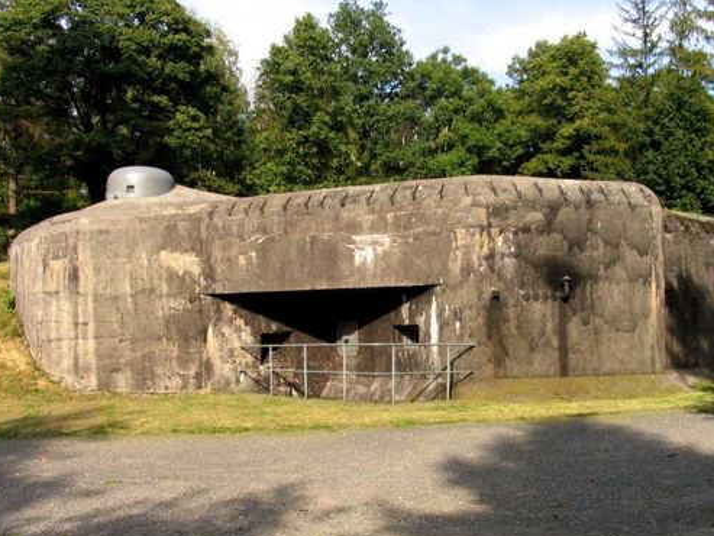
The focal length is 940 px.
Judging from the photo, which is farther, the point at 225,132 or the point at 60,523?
the point at 225,132

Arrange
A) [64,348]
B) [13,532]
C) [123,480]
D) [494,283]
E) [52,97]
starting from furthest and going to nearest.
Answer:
[52,97], [64,348], [494,283], [123,480], [13,532]

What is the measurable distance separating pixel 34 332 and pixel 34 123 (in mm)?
17072

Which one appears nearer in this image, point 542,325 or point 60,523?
point 60,523

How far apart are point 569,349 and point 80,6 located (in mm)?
22665

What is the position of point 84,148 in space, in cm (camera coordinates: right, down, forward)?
(-853, -375, 3017)

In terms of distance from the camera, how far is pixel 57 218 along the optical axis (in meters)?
19.3

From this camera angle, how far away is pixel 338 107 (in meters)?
34.9

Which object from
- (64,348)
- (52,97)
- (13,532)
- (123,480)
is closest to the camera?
(13,532)

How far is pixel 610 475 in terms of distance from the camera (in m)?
7.82

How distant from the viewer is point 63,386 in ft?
57.1

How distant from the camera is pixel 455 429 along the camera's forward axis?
11.2m

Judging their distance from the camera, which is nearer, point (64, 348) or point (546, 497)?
point (546, 497)

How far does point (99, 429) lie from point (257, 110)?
3134 cm

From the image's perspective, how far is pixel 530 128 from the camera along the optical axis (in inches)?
1414

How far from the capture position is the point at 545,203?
15185mm

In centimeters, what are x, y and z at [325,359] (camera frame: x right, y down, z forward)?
(-58, 169, 1734)

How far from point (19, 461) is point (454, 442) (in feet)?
15.4

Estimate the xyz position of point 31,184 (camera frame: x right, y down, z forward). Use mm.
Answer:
(-11541, -2953, 34174)

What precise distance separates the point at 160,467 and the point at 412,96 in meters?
31.0

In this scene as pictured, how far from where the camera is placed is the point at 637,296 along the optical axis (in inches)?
605

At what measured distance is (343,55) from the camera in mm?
37273

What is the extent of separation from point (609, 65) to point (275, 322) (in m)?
25.6
